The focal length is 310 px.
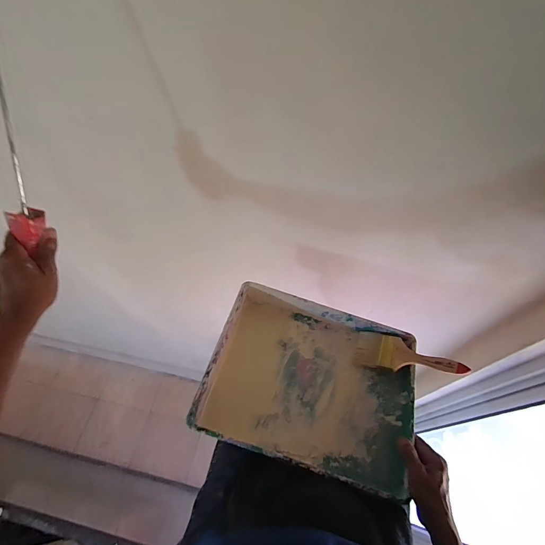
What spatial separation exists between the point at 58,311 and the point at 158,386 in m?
0.791

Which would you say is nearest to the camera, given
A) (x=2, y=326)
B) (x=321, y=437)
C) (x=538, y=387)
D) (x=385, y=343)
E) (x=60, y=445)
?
(x=2, y=326)

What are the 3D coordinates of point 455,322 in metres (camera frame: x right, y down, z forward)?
(0.472, 0.129, 0.804)

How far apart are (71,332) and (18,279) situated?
194.7 centimetres

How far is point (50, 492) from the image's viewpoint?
1.631m

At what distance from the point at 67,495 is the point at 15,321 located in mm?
1857

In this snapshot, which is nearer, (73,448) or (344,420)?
(344,420)

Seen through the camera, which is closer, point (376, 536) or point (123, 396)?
point (376, 536)

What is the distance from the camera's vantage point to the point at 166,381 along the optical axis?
2.142 m

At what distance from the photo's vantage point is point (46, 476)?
1702mm

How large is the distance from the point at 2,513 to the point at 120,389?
1054mm

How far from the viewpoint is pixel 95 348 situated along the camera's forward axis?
210.9 centimetres

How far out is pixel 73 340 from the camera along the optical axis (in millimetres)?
2047

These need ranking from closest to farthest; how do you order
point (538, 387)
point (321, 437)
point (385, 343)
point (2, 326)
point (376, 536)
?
point (2, 326) < point (376, 536) < point (321, 437) < point (385, 343) < point (538, 387)

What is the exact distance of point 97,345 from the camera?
82.90 inches

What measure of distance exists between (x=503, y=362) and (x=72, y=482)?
2157 mm

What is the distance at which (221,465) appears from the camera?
0.503 metres

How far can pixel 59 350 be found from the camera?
2058 millimetres

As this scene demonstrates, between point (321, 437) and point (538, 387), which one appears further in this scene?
point (538, 387)

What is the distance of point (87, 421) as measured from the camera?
1.972m

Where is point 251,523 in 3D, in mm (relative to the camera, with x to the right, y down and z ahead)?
(-30, 352, 438)

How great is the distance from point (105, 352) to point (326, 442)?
6.714 feet

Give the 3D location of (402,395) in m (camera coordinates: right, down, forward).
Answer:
(0.231, 0.219, 0.555)
